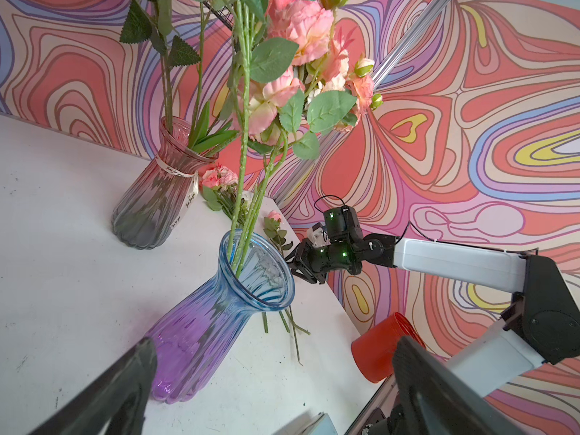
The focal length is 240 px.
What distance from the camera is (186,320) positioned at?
27.7 cm

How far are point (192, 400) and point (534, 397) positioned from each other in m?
0.776

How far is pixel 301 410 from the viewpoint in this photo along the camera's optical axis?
44.8 centimetres

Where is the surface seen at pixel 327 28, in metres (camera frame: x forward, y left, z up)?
(0.212, -0.032, 0.155)

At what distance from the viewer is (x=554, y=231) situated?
61.9cm

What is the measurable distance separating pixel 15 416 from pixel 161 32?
37.9 cm

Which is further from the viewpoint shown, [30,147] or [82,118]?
[82,118]

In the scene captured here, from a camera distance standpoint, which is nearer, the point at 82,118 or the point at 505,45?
the point at 82,118

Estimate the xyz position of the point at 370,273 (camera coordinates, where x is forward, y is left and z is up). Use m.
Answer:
(0.846, -0.270, -0.175)

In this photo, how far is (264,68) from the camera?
7.35 inches

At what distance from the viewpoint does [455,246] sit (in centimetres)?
44.5

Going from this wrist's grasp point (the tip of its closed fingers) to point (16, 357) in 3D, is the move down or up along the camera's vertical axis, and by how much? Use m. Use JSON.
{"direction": "down", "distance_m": 0.090}

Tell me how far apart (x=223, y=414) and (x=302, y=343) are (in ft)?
0.820

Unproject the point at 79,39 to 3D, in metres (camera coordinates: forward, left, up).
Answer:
(0.442, 0.410, 0.323)

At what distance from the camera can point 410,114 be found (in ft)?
2.747

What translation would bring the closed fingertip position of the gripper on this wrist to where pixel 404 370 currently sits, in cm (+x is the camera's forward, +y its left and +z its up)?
(-0.8, -4.6, 0.0)

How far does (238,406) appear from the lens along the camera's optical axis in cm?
37.4

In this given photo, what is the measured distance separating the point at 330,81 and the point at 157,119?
1.822 ft

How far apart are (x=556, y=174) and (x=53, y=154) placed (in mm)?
1112

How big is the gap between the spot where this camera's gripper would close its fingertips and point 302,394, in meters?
0.463

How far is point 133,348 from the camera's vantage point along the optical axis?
0.083m

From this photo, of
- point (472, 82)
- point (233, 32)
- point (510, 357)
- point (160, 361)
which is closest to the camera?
point (233, 32)

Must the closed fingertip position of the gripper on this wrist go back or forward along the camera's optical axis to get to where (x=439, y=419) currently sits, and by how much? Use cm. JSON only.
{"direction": "back", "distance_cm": 2.5}

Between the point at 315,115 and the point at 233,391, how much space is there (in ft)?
1.300

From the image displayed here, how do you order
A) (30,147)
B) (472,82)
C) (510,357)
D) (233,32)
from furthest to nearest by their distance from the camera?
(472,82)
(30,147)
(510,357)
(233,32)

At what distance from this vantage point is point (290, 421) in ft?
1.377

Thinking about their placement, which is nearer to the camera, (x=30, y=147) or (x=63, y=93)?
(x=30, y=147)
